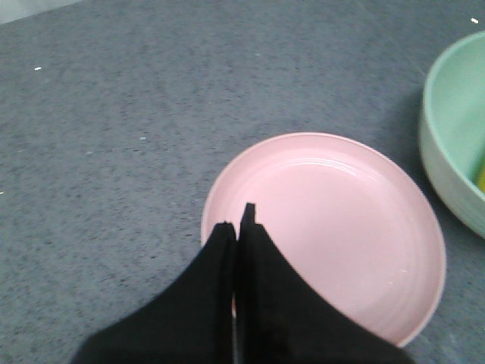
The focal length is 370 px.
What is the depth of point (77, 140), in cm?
40.4
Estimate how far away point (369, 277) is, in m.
0.31
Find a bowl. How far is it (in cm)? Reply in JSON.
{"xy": [452, 123], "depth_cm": 35.9}
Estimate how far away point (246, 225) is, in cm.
11.4
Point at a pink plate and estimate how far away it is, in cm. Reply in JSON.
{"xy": [347, 218], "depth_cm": 33.9}
